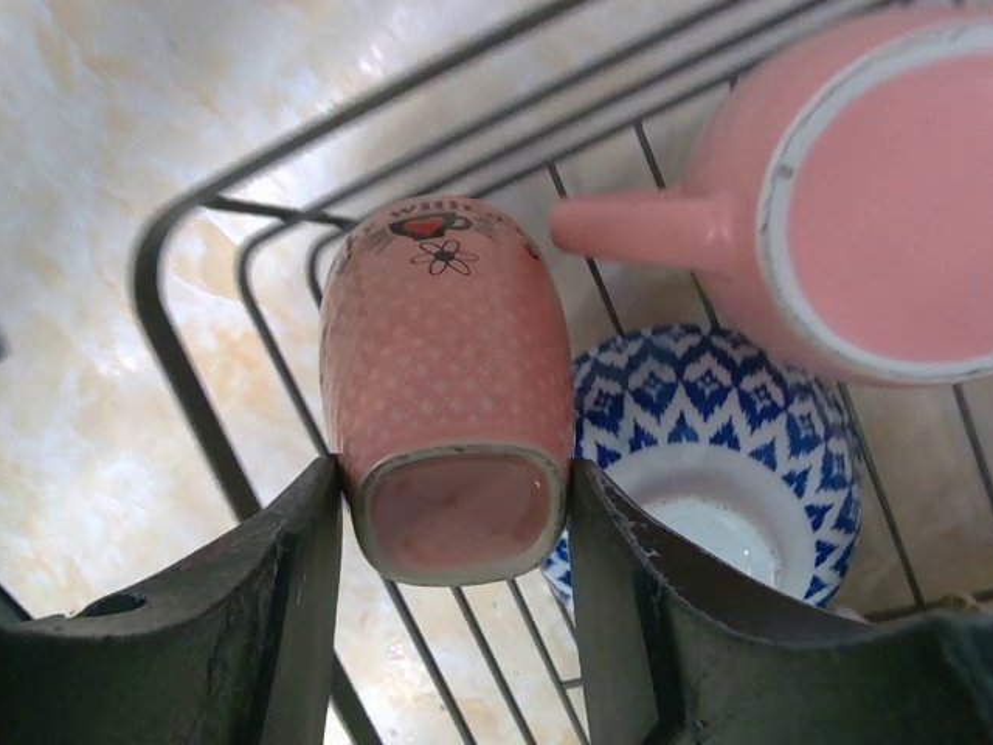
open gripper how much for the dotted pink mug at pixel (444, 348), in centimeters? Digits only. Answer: 5.5
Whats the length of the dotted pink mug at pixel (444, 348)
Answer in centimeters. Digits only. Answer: 9.4
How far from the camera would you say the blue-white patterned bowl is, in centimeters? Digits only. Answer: 18.8
